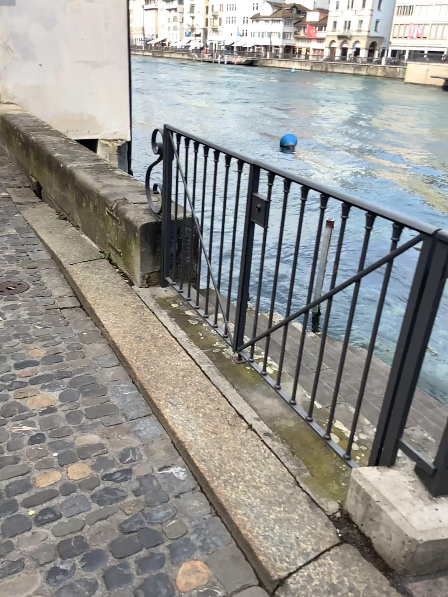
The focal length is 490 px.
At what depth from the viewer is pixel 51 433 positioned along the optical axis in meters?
2.10

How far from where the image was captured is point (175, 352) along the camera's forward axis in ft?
8.66

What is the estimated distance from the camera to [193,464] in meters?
1.96

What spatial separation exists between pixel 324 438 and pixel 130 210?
2125 millimetres

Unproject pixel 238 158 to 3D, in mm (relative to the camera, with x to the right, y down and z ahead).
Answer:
(67, -594, 2201)

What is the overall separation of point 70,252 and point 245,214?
7.20 ft

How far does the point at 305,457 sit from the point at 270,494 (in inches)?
9.9

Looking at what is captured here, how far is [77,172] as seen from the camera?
4375mm

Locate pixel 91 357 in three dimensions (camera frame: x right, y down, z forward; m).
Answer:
(-0.72, 0.36, 2.71)

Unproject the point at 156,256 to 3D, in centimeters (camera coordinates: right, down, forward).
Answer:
(-43, -23, 318)

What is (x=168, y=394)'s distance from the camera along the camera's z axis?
232 centimetres

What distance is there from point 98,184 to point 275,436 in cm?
277

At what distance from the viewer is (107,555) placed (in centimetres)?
160

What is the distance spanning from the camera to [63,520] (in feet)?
5.60

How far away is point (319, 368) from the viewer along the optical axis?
2.82m

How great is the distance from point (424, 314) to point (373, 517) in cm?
70

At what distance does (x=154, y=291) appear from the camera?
3.24 metres

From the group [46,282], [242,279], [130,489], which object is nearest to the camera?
[130,489]

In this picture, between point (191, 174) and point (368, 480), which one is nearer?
point (368, 480)

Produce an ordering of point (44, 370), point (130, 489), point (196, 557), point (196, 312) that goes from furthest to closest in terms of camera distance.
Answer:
point (196, 312), point (44, 370), point (130, 489), point (196, 557)

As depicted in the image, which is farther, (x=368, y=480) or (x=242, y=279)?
(x=242, y=279)

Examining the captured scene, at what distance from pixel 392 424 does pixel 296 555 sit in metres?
0.52

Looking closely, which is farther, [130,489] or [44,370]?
[44,370]
